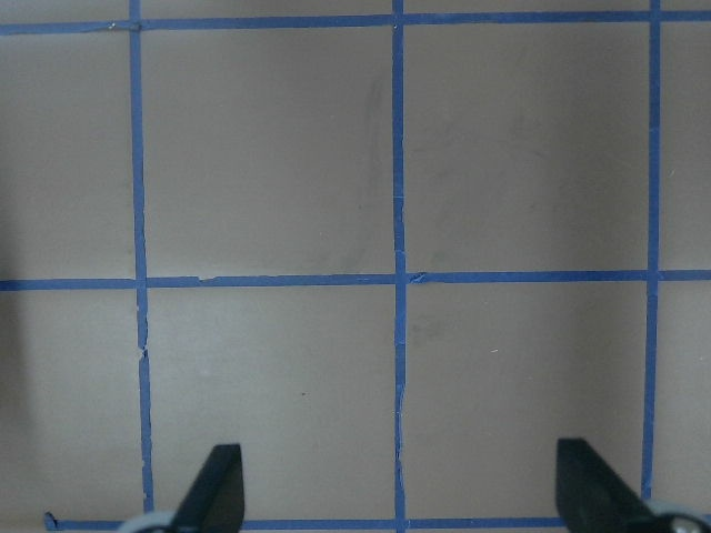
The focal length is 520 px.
1. Give the depth of the point at (x=202, y=300) relative to the camera.
A: 0.945m
B: 1.837m
C: 3.568m
D: 0.487m
D
2. Give the depth of the point at (x=77, y=402) relative to the camera.
A: 0.491m
B: 1.058m
A
3. Give the depth of the point at (x=16, y=335) relative to the camera.
A: 0.948m
B: 0.489m
B
4. Give the depth of the point at (x=537, y=104) relative to the camera.
A: 0.310m
B: 0.475m
B
5. Give the depth of the point at (x=263, y=398) relative to the camera.
A: 0.876m
B: 0.491m
B
6. Give the depth of the point at (x=192, y=22) relative to the camera.
A: 0.474m
B: 0.310m
A
7. Along the viewing direction, how far away is the point at (x=460, y=445)?
A: 0.269m
B: 0.491m
B
